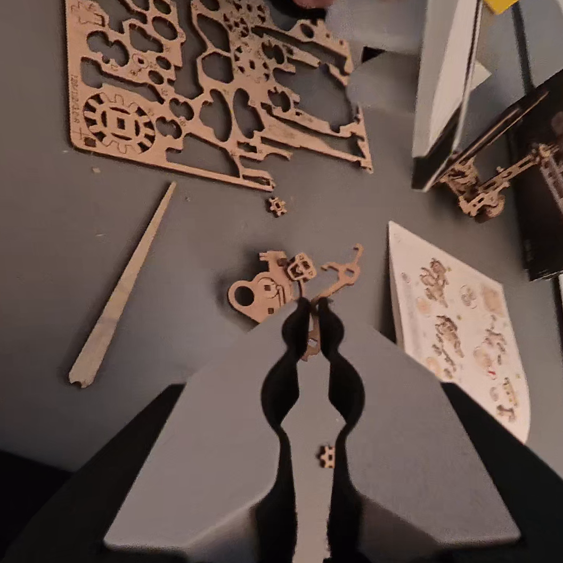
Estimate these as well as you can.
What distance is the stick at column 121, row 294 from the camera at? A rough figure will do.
19 centimeters
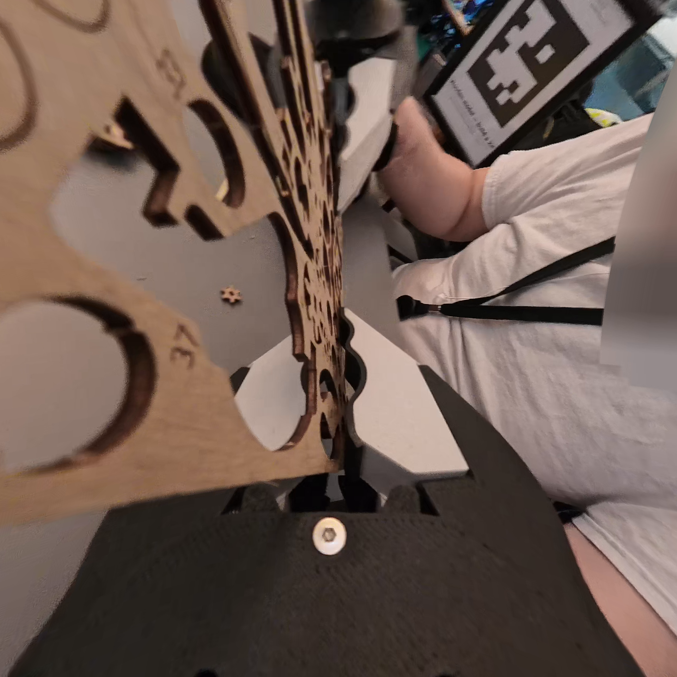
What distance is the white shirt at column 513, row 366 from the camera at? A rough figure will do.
29 centimeters
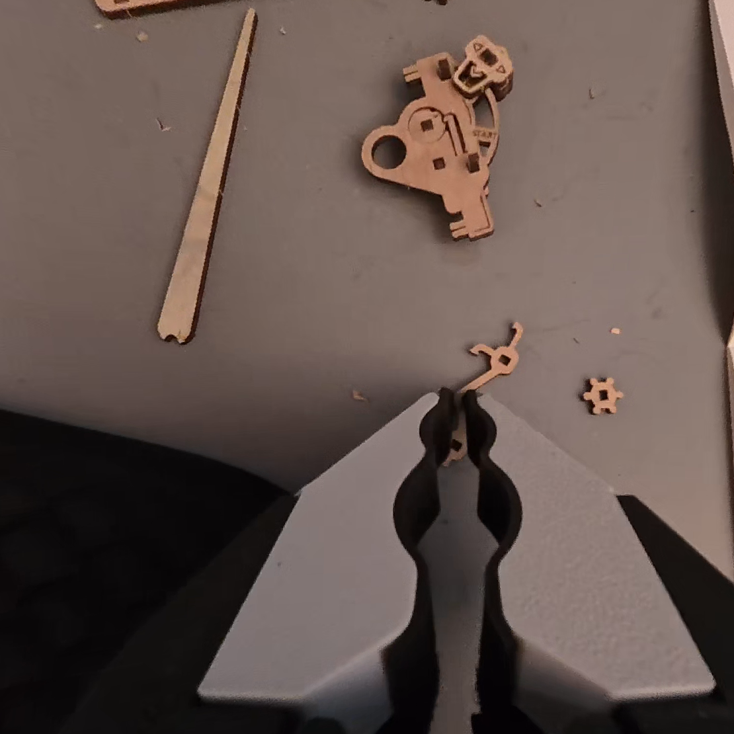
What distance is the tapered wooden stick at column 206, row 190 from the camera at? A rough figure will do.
17 centimeters
